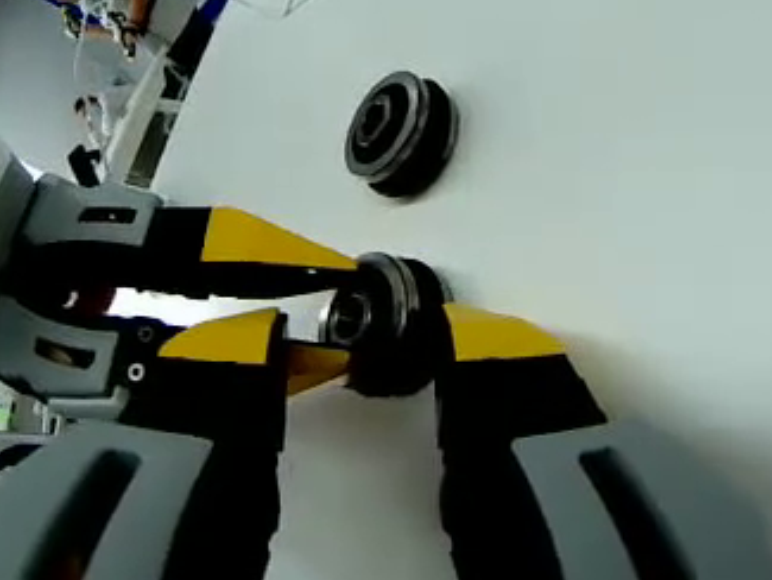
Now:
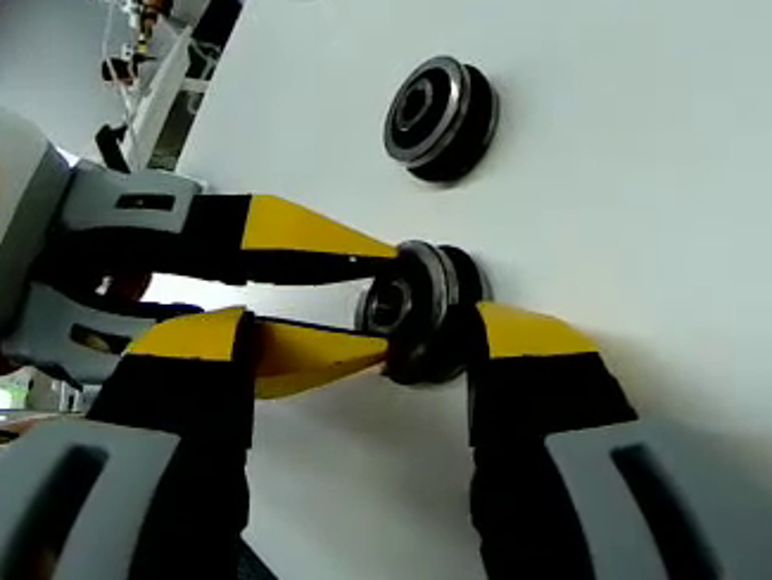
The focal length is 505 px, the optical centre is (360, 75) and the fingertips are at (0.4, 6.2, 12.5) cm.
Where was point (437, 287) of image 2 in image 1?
[396, 297]
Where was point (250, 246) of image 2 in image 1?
[210, 258]
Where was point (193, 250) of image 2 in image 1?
[155, 263]
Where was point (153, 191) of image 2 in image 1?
[115, 204]
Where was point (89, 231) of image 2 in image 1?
[52, 245]
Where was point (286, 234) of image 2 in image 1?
[246, 246]
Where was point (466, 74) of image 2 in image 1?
[425, 89]
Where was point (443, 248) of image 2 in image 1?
[403, 260]
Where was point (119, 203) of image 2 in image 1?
[83, 216]
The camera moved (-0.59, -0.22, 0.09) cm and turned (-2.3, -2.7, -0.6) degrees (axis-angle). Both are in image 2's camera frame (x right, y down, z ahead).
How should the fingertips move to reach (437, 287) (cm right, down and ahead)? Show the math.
In image 1: (396, 297)
Lens distortion: too large to triangulate
Depth ≈ 12.4 cm
Right of the camera ≈ 2.0 cm
Down from the camera ≈ 5.6 cm
Offset = (right, down, depth) - fingertips = (2.0, 5.6, 12.4) - (0.4, 6.2, 12.5) = (1.6, -0.6, -0.1) cm
Would closing now pinch that exact spot? yes
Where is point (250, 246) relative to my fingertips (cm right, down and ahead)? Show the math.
In image 1: (210, 258)
Lens distortion: too large to triangulate
Depth ≈ 13.9 cm
Right of the camera ≈ -3.2 cm
Down from the camera ≈ 5.0 cm
Offset = (right, down, depth) - fingertips = (-3.2, 5.0, 13.9) - (0.4, 6.2, 12.5) = (-3.6, -1.2, 1.4) cm
Would closing now pinch that exact spot? maybe
